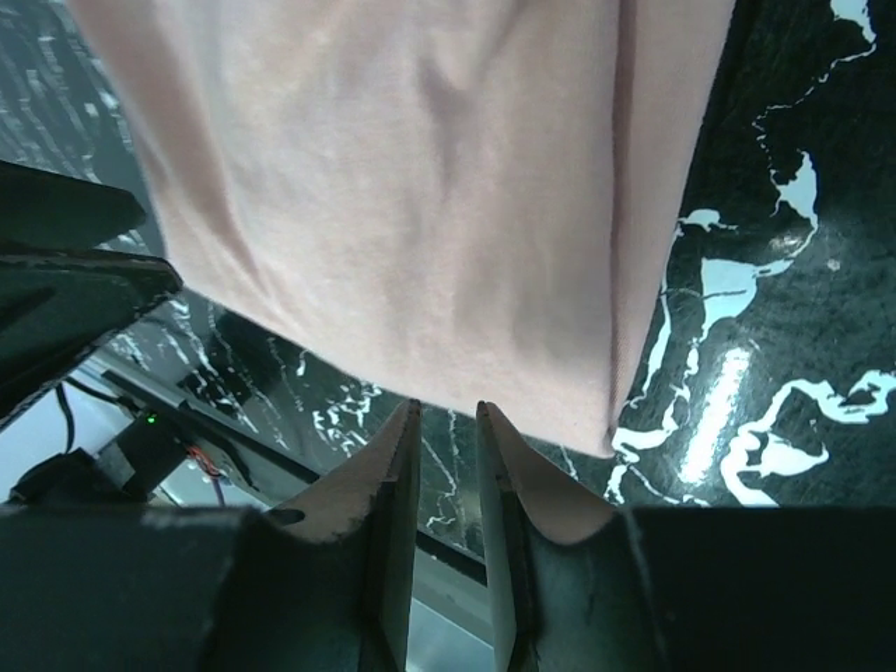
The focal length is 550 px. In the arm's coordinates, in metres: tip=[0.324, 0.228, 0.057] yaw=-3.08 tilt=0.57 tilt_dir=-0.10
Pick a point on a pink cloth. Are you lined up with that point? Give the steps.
Pink cloth: at (427, 188)
Spot straight below the gripper: (493, 356)
Offset right in the picture: about -0.018 m
Offset up in the picture: about 0.052 m
Picture right, in the arm's axes = (cos(yaw), sin(yaw)) = (cos(-3.08), sin(-3.08)) = (-0.998, -0.062)
Picture up, in the arm's axes = (-sin(yaw), cos(yaw)) = (0.062, -0.998)
Move = offset right * picture right + offset up * picture up = -0.018 * (-0.998, -0.062) + 0.052 * (0.062, -0.998) = (0.021, -0.051) m
Target = tip + move = (0.324, 0.228) + (0.021, -0.051) = (0.345, 0.177) m
Length of the move = sqrt(0.021^2 + (-0.051)^2) = 0.055 m
Lined up (within 0.02 m)? 0.055 >= 0.02, so no
